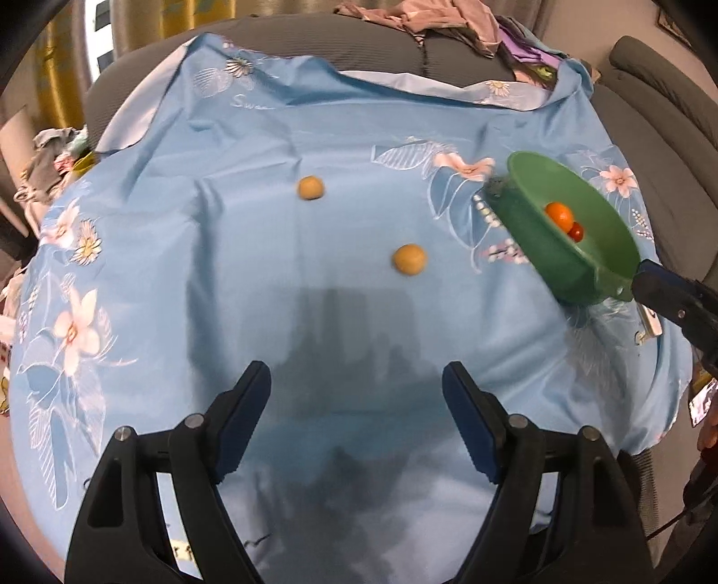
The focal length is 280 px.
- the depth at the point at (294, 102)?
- Roughly 0.419 m
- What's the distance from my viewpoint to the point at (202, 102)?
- Roughly 0.328 m
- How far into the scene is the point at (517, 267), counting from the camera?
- Roughly 0.210 m
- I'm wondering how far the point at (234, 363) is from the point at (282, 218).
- Roughly 0.144 m
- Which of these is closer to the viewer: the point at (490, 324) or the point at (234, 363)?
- The point at (234, 363)
